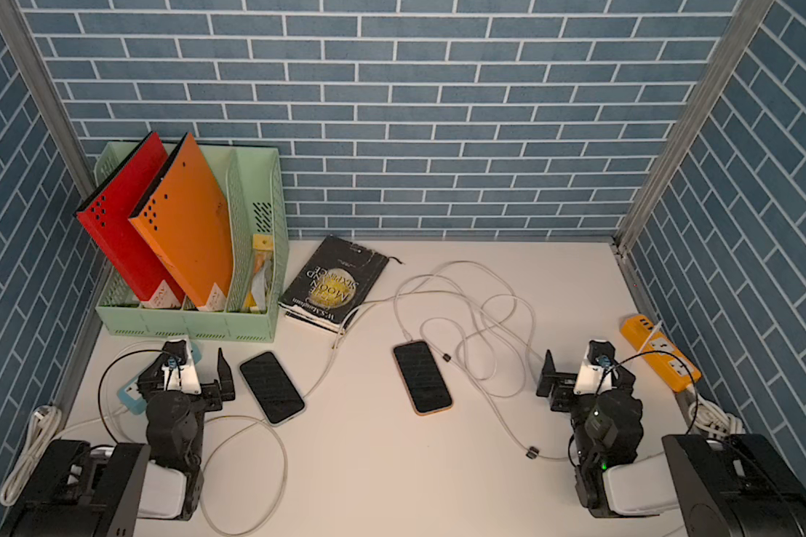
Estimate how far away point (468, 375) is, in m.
1.007
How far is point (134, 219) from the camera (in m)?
0.841
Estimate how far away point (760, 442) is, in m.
0.520
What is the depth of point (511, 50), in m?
0.928
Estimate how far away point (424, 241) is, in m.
1.271
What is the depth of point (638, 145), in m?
1.081
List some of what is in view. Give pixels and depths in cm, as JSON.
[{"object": "orange folder", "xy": [191, 200], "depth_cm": 98.4}, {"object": "red folder", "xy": [103, 217], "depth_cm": 87.6}]
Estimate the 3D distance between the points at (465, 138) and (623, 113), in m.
0.300
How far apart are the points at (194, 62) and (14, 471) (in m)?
0.757
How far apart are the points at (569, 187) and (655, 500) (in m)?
0.741
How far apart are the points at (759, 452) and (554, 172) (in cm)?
73.6
